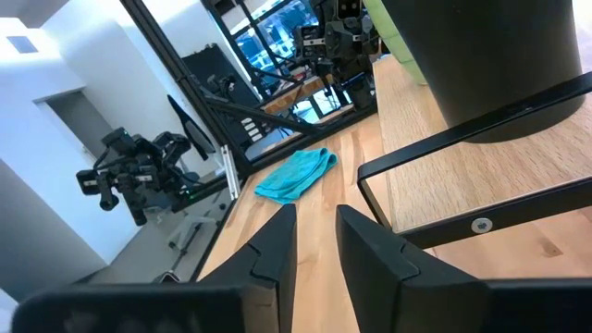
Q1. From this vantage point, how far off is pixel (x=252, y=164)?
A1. 84.9 cm

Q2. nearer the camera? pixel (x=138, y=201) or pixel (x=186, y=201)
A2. pixel (x=138, y=201)

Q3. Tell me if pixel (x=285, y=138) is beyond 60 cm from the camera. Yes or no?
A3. yes

